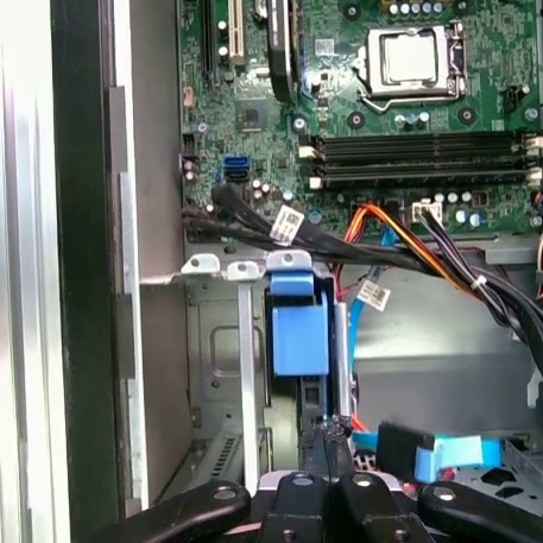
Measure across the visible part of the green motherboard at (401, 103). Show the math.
Actual span ≈ 24.2 cm
Edges: (182, 103), (540, 103)
Span in the image = 540 - 182 = 358 px
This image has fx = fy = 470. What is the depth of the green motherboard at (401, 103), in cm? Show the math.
Distance = focal length × actual span / span in the image = 470 × 24.2 / 358 = 31.8 cm
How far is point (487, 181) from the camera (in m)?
0.309
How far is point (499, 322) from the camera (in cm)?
26.9
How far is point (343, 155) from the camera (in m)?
0.311
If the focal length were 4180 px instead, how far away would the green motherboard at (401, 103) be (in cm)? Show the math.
Distance = focal length × actual span / span in the image = 4180 × 24.2 / 358 = 282.6 cm
